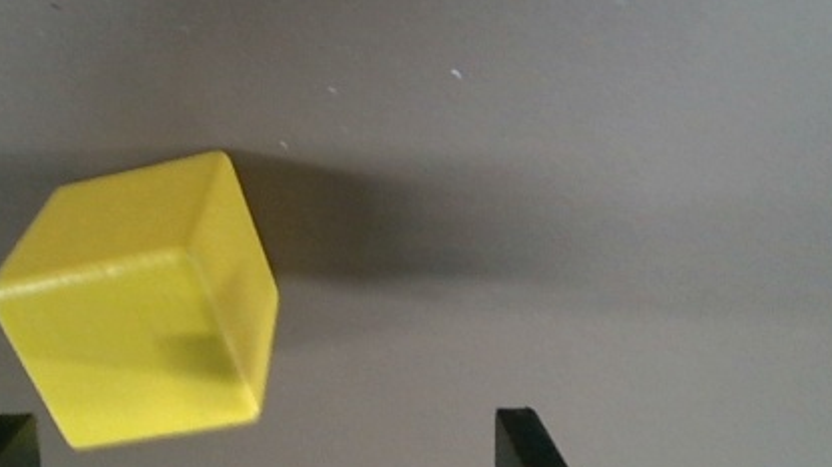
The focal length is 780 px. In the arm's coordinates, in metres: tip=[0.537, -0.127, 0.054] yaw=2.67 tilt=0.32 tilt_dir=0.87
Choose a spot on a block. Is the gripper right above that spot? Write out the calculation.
Block: at (135, 301)
Spot straight below the gripper: (295, 259)
Gap right in the picture ≈ -0.031 m
Gap up in the picture ≈ 0.019 m, after correcting for the viewing angle (in raw pixels, the point is below the landing spot)
Picture right, in the arm's axes = (cos(yaw), sin(yaw)) = (cos(2.67), sin(2.67)) = (-0.891, 0.454)
Picture up, in the arm's axes = (-sin(yaw), cos(yaw)) = (-0.454, -0.891)
Move = gap right × picture right + gap up × picture up = -0.031 × (-0.891, 0.454) + 0.019 × (-0.454, -0.891) = (0.019, -0.031) m
Goal = tip + move = (0.537, -0.127) + (0.019, -0.031) = (0.556, -0.158) m
Length of the move = √(0.019² + (-0.031)²) = 0.036 m
Lined up (within 0.02 m)? 0.036 ≥ 0.02, so no
